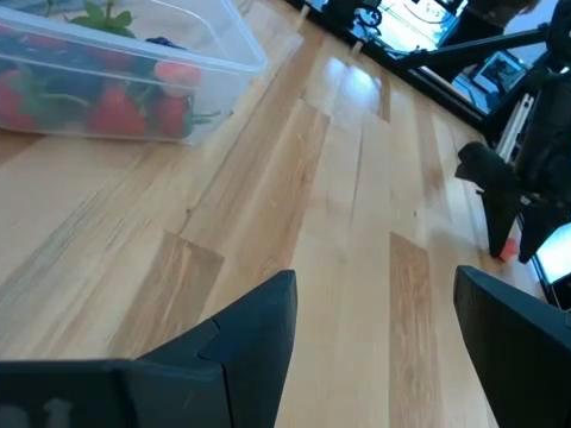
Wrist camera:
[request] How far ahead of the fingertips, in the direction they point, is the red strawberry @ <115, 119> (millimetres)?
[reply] approx. 152mm
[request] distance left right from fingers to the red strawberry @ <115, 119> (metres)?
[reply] 0.152m left
